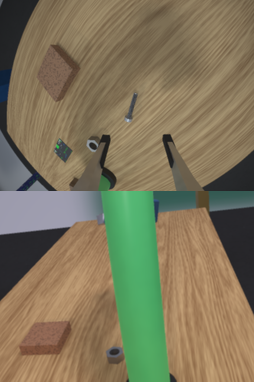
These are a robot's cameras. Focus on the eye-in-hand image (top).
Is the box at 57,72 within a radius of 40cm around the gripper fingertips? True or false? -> true
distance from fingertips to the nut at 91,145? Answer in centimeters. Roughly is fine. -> 19
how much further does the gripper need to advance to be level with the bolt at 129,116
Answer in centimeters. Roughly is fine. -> 10
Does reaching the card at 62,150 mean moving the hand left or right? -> left
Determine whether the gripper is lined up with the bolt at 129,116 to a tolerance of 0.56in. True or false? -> false
